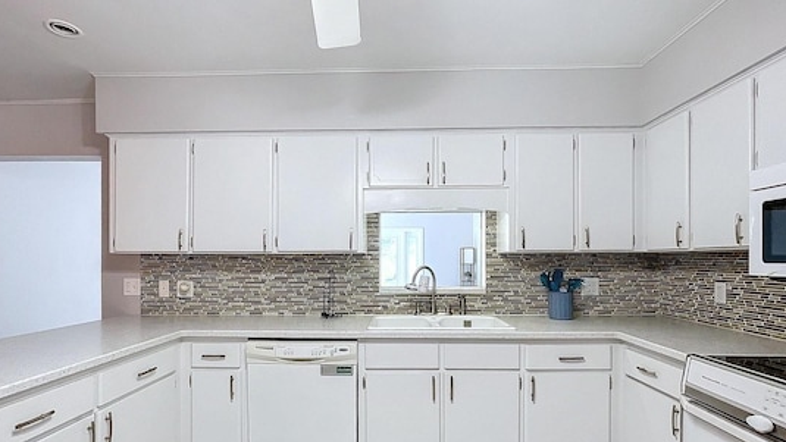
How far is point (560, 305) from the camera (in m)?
2.756
